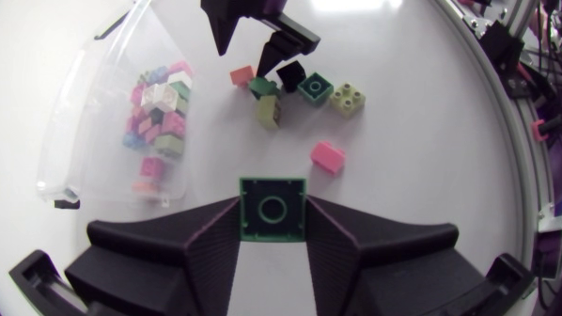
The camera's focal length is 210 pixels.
depth to the spot at (276,26):
198 mm
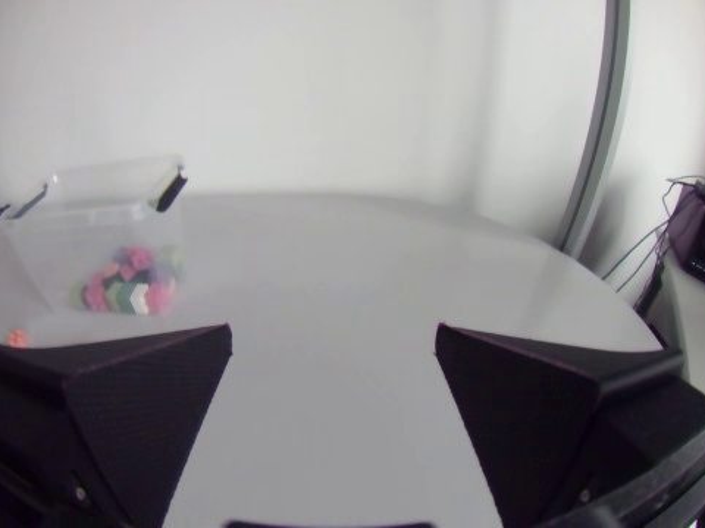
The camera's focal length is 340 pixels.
depth to the spot at (351,100):
647 mm
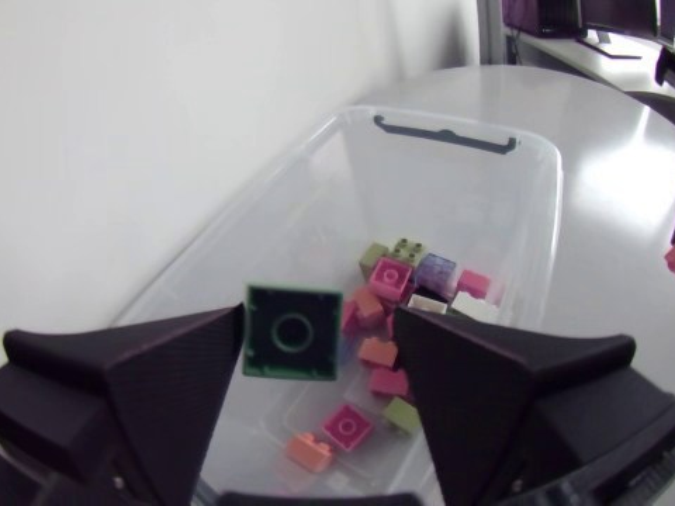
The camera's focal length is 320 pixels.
depth to the spot at (303,166):
235 mm
